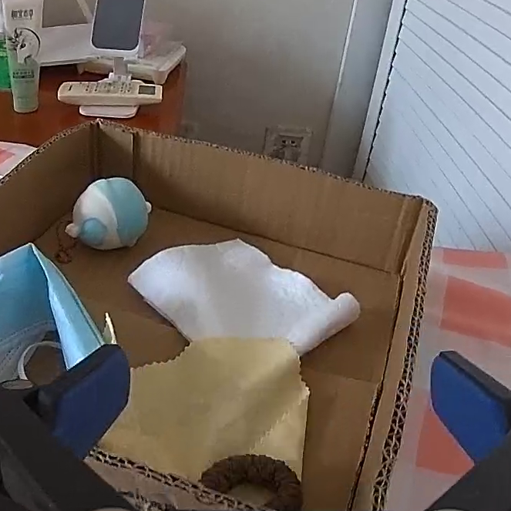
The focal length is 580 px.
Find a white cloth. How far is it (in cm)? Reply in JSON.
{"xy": [248, 290], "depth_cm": 33.5}
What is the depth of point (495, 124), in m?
0.582
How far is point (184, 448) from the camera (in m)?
0.241
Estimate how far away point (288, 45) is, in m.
0.936
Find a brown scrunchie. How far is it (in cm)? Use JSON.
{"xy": [253, 479], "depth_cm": 23.1}
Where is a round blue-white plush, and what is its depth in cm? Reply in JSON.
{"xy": [111, 214], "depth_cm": 33.7}
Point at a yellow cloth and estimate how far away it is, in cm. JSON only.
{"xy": [225, 398], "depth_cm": 26.1}
